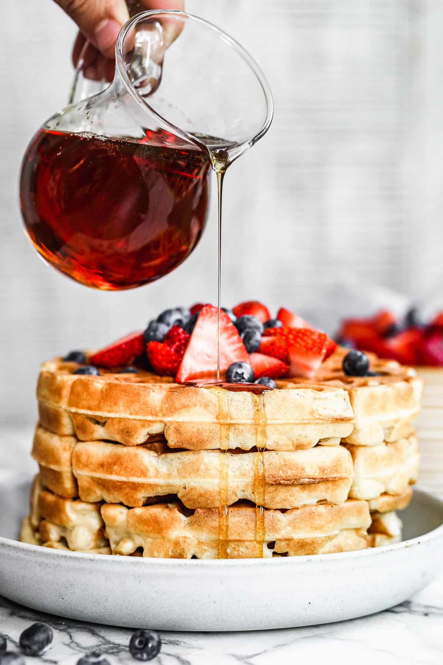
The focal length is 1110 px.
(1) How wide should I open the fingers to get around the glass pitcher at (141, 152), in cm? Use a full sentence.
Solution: The glass pitcher at (141, 152) measures 7.6cm across.
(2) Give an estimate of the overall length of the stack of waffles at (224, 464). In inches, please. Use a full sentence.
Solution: The length of the stack of waffles at (224, 464) is about 6.8in.
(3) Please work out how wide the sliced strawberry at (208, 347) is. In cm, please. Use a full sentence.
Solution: The sliced strawberry at (208, 347) is approximately 3.1cm in width.
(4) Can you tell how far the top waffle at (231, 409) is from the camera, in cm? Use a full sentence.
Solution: The top waffle at (231, 409) lies at roughly 49.3cm from the camera.
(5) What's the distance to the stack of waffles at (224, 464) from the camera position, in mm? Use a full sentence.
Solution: Looking through the camera, the stack of waffles at (224, 464) is about 492mm away.
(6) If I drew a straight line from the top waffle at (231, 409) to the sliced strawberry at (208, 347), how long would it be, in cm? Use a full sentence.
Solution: The vector from the top waffle at (231, 409) to the sliced strawberry at (208, 347) has a length of 5.7cm.
